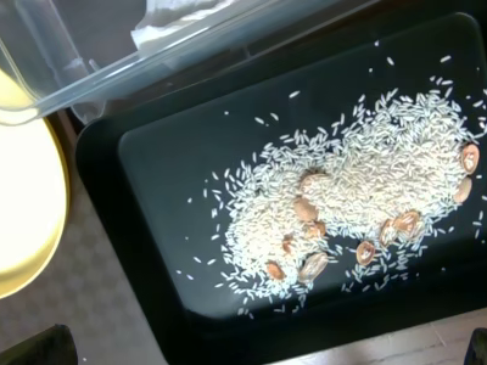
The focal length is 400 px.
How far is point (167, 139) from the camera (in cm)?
27.2
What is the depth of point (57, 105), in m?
0.17
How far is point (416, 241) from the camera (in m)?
0.28
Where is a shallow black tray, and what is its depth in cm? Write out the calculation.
Pixel: (154, 150)
Edges: (295, 44), (371, 335)
Span in pixels = √((371 - 295)² + (335 - 44)²) = 301 px
Physical span ≈ 20.2 cm
Distance from the camera = focal length · physical span / span in pixels = 400 · 20.2 / 301 = 26.8 cm
